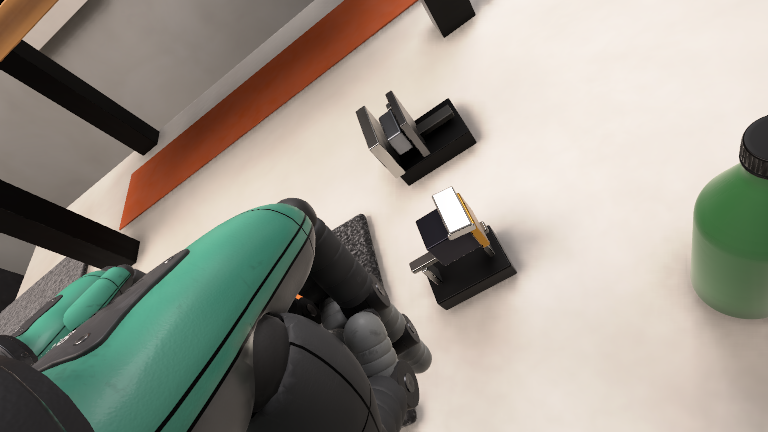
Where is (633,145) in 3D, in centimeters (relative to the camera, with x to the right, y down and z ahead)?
(29.8, -8.4, 49.0)

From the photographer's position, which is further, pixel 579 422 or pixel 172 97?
pixel 172 97

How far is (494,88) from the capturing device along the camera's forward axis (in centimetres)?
65.5

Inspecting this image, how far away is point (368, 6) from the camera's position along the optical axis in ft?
3.267

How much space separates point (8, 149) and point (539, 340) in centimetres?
268.7

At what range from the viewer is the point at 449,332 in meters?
0.501

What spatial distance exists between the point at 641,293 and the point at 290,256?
41.8 cm

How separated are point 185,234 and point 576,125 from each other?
2.768ft

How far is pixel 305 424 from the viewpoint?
9.3 centimetres

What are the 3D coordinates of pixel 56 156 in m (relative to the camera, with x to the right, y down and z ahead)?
(-1.735, -0.315, 2.176)

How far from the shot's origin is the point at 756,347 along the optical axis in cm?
35.0

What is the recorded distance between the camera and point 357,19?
0.994m

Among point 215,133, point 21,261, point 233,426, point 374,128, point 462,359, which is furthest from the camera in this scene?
point 21,261

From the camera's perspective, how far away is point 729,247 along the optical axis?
274 millimetres

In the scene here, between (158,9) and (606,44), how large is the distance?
6.245ft

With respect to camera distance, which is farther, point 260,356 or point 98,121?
point 98,121

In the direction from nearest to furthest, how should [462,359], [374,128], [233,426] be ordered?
[233,426] → [462,359] → [374,128]

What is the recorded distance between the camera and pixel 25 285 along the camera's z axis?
1358mm

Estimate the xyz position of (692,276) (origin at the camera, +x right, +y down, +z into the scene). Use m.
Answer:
(0.281, 0.055, 0.374)

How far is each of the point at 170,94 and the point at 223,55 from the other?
0.351 m

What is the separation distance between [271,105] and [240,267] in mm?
994

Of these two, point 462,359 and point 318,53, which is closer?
point 462,359

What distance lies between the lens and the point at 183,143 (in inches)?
47.28
